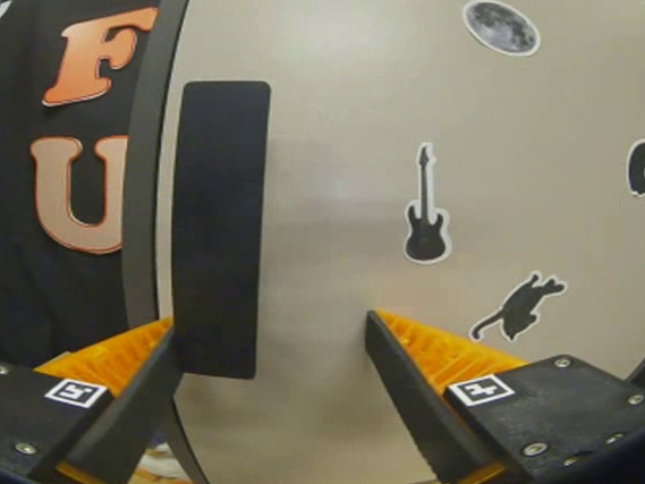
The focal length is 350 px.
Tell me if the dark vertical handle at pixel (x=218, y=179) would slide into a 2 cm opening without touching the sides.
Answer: No.
